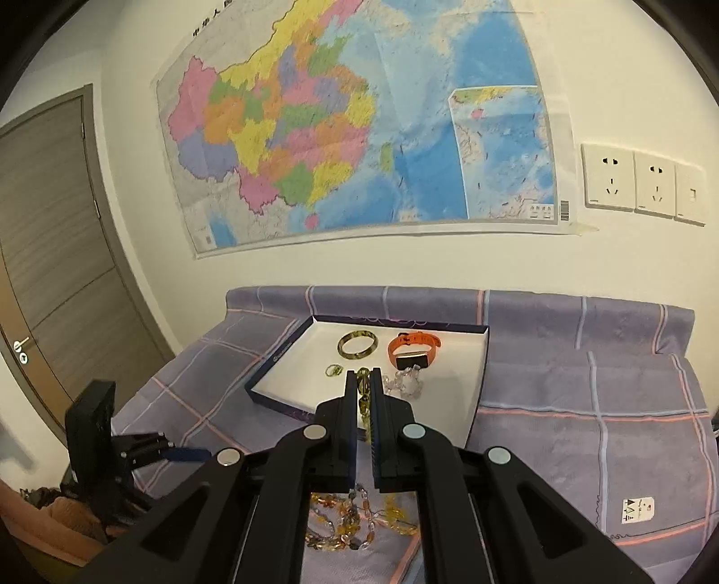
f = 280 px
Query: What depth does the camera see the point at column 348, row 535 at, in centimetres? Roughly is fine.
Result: 18cm.
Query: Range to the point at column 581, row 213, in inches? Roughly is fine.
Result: 11in.
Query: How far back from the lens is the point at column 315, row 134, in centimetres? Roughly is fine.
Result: 38cm.
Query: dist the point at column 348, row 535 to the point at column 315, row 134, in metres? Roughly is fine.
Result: 0.53m.
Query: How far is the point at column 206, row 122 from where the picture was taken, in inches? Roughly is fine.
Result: 18in.
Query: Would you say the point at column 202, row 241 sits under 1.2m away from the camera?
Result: Yes.
